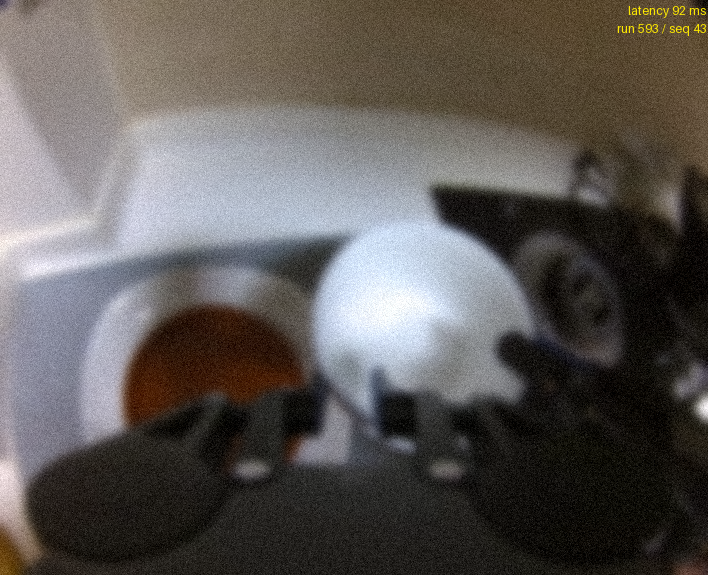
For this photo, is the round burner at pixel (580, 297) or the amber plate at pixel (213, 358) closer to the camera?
amber plate
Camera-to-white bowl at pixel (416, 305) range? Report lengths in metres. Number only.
0.178
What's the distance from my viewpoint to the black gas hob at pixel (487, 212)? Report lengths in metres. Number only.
0.381
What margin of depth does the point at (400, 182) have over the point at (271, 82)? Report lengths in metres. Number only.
0.075
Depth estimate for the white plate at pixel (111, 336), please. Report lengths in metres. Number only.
0.221
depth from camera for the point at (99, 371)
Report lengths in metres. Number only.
0.207
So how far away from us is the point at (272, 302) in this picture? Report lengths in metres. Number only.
0.260
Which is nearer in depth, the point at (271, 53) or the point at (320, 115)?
point at (271, 53)
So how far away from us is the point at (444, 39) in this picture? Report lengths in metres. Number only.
0.272
